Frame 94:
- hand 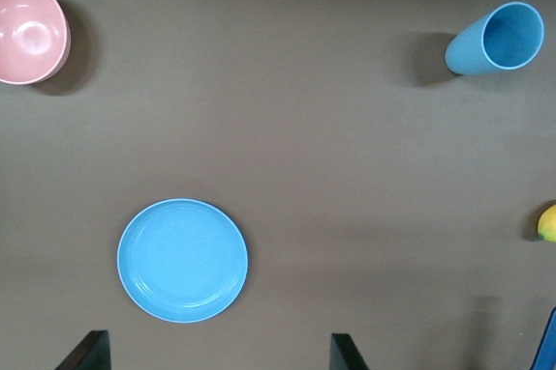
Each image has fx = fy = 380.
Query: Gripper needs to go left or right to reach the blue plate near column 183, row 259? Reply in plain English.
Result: Left for the blue plate near column 183, row 259.
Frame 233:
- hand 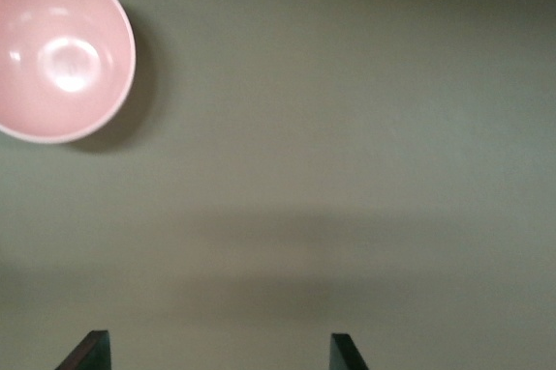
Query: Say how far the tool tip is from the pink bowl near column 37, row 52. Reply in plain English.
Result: I estimate 11.6 in.
